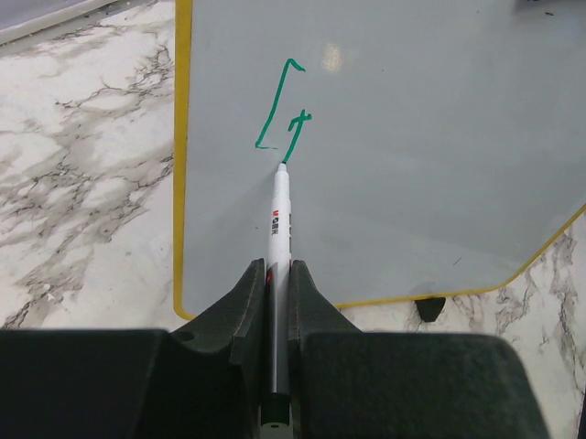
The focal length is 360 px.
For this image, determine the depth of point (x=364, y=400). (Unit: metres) 0.031 metres
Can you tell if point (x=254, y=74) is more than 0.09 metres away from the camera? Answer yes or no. yes
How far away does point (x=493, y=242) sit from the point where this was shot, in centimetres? 31.9 centimetres
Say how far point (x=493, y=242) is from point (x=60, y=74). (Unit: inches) 18.3 inches
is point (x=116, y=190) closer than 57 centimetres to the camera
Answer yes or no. yes
